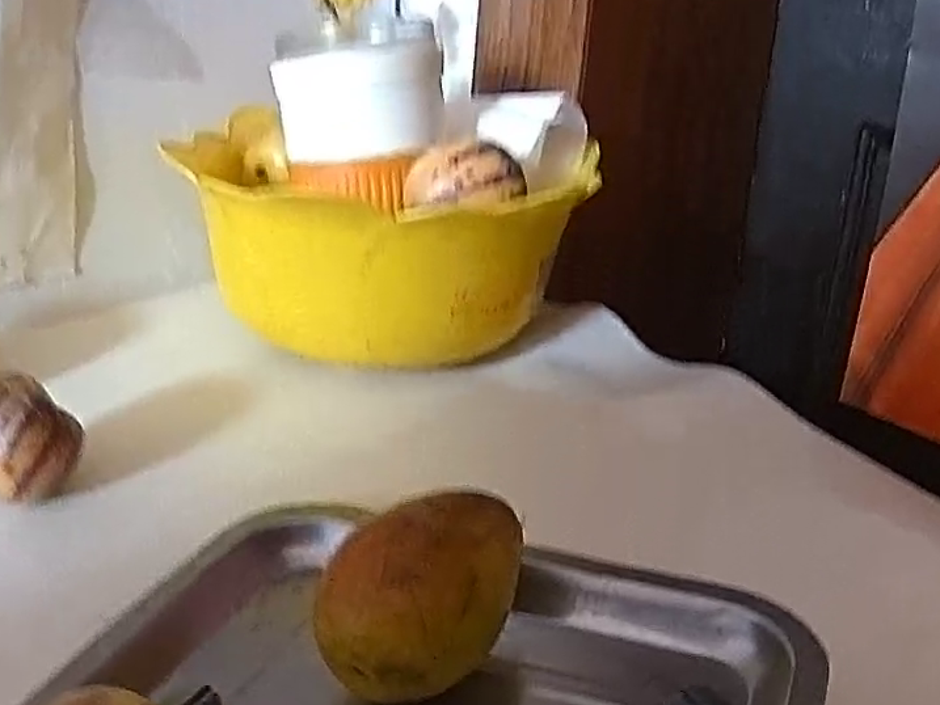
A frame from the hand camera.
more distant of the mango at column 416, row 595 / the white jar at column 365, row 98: The white jar.
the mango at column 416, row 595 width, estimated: 5 cm.
